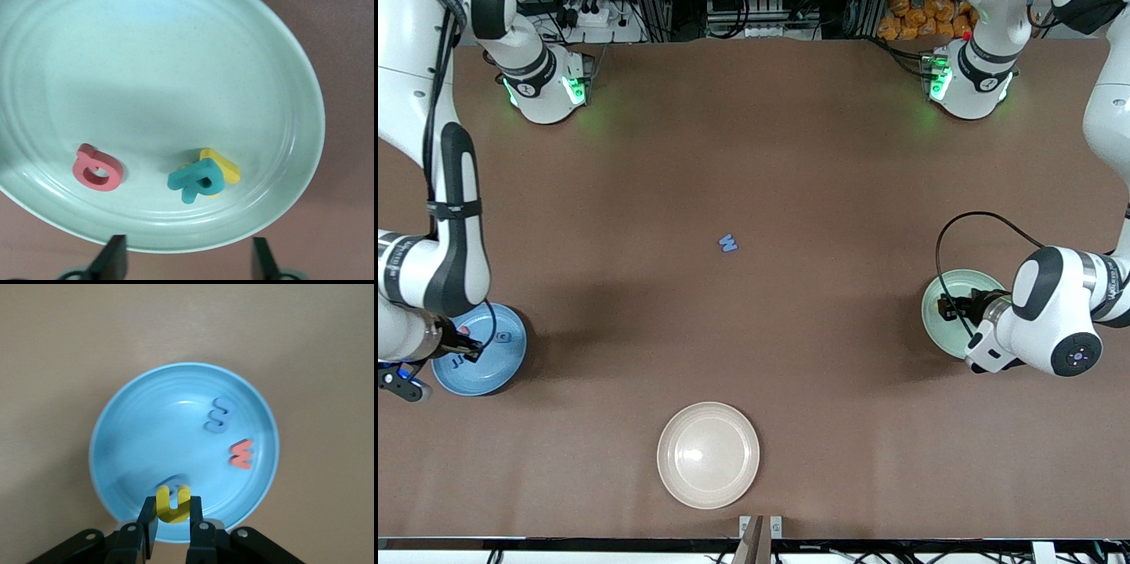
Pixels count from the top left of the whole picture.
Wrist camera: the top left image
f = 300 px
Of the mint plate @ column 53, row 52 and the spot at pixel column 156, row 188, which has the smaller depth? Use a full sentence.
Depth-wise, of the mint plate @ column 53, row 52 and the spot at pixel column 156, row 188, the nearer is the mint plate @ column 53, row 52.
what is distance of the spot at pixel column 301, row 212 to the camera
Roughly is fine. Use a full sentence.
Relative to the camera, the spot at pixel column 301, row 212 sits at a depth of 23 centimetres.
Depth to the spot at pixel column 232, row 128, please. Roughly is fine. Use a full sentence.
The range from the camera to the spot at pixel column 232, row 128 is 18 centimetres.
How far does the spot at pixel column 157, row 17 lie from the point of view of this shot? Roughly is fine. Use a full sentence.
The estimated depth of the spot at pixel column 157, row 17 from the camera is 14 centimetres.
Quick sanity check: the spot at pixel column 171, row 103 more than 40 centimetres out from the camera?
no
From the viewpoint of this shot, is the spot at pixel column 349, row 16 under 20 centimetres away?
yes
